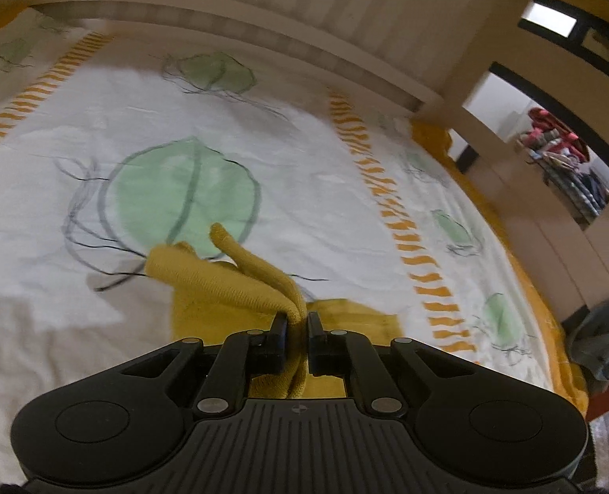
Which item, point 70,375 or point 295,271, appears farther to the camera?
point 295,271

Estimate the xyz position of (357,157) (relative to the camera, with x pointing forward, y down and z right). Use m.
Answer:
(0.715, -0.227, 0.135)

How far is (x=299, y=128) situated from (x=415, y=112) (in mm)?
748

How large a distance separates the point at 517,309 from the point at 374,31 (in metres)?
1.059

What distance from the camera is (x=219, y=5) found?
696 millimetres

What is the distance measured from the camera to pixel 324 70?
94.9 cm

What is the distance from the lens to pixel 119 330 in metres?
0.240

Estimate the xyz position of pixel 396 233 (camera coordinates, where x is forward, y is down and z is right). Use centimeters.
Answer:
(55.0, -2.7, 17.8)

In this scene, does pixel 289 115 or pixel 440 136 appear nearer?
pixel 289 115

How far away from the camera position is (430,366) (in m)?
0.078

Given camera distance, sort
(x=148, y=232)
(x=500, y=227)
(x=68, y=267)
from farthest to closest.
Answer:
(x=500, y=227) > (x=148, y=232) > (x=68, y=267)

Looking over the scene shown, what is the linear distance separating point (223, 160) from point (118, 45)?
2.028ft

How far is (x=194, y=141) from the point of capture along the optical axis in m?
0.481

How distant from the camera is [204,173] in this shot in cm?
43.8

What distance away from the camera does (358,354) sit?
8.8cm

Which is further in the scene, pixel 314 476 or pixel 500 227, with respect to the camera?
pixel 500 227

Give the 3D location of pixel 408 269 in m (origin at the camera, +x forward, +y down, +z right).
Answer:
(0.491, 0.038, 0.182)

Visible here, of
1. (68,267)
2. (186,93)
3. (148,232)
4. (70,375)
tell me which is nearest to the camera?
(70,375)

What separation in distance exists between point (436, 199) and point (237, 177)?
0.552m

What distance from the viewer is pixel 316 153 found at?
0.632 metres

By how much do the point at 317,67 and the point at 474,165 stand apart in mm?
699

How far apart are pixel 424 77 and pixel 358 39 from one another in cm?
35.0

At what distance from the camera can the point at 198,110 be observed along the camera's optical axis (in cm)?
55.7
